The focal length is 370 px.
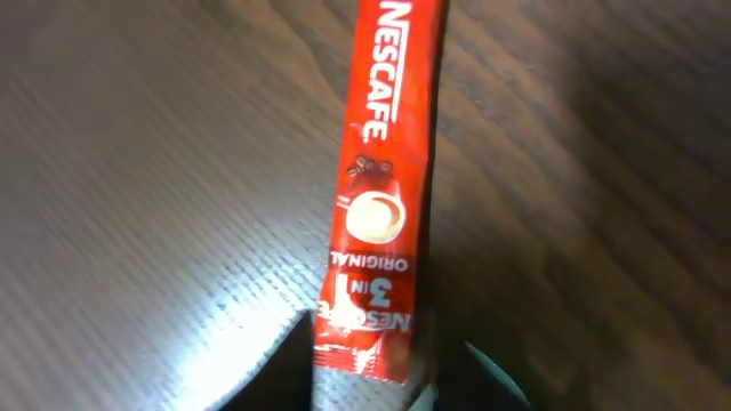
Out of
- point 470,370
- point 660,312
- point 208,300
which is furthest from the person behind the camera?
point 208,300

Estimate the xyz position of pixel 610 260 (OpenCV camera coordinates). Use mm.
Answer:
(79, 18, 117)

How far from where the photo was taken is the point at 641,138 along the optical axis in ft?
0.389

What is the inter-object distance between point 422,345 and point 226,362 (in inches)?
2.76

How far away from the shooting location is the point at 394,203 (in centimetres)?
11.2

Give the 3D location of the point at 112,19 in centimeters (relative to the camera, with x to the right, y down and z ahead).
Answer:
(-10.3, -7.6, 15.1)

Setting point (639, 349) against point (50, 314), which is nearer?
point (639, 349)

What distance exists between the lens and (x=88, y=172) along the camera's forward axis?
0.147 meters

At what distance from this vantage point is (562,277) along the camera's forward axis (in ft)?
0.389

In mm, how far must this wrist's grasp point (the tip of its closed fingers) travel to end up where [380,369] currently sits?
14

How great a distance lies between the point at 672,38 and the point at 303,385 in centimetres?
15.1

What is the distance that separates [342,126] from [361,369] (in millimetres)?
80

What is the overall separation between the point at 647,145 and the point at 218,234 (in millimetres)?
149

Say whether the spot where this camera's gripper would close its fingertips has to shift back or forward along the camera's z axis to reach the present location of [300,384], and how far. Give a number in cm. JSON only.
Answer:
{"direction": "back", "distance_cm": 2.6}

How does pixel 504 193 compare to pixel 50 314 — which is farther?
pixel 50 314

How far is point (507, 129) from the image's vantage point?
125 millimetres

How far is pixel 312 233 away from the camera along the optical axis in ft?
0.433

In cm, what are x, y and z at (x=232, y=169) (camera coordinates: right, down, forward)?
(-4.8, -1.3, 13.8)

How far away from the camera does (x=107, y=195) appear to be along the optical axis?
0.145m

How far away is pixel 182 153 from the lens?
142 mm

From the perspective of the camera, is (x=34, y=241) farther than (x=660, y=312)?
Yes

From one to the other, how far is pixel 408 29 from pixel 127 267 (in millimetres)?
135

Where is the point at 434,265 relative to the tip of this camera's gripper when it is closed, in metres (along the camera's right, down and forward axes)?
(0.025, -0.014, 0.030)

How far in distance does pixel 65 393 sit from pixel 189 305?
6.1cm

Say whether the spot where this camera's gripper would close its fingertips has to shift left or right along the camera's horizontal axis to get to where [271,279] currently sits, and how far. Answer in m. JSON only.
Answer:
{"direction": "left", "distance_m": 0.032}

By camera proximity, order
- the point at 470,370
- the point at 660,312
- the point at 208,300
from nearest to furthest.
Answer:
the point at 470,370
the point at 660,312
the point at 208,300

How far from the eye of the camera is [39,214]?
5.86 inches
